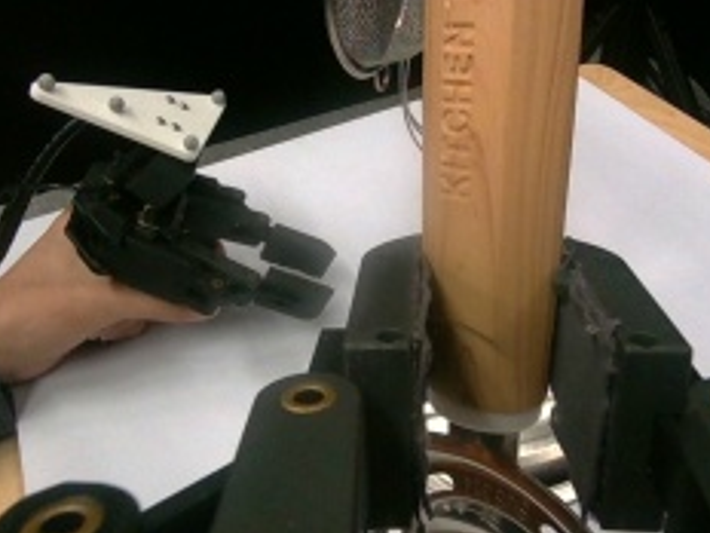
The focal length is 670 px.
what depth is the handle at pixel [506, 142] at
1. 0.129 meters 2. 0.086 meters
2.
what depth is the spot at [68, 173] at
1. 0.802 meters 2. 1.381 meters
2.
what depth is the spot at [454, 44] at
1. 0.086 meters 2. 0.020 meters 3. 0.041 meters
1.
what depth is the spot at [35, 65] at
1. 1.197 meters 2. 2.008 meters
1.
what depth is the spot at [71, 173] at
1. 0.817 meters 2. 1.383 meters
2.
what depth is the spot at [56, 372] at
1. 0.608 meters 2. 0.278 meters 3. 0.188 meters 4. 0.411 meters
4.
